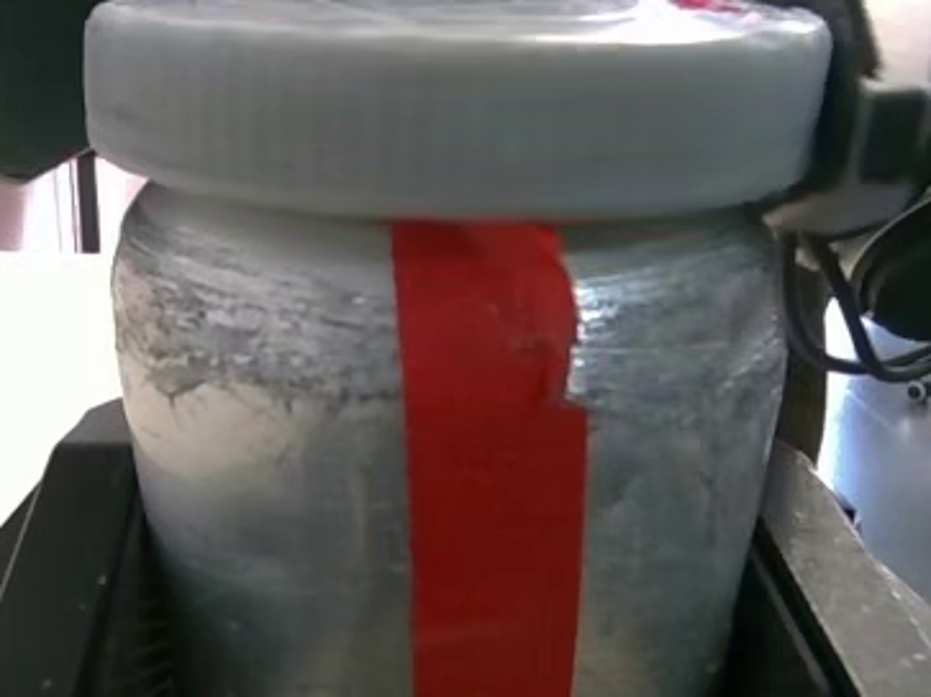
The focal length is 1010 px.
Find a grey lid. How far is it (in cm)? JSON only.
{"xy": [339, 103], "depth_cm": 5.6}
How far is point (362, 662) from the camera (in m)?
0.064
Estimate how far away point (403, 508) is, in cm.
6.0
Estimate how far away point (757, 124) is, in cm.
5.8
